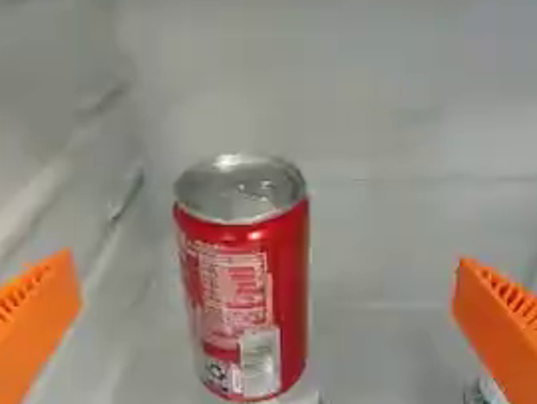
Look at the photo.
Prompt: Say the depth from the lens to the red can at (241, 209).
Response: 0.183 meters

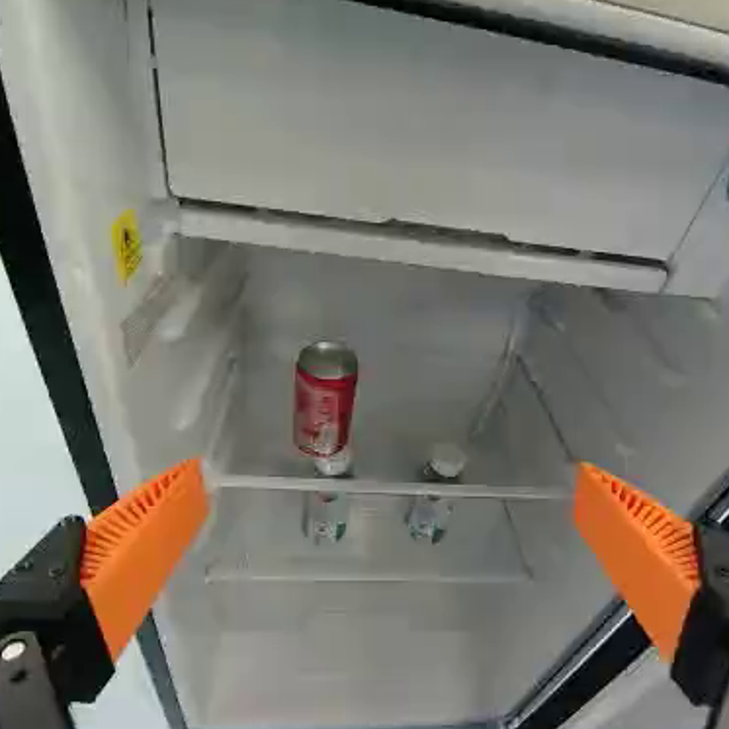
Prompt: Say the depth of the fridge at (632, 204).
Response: 0.298 meters

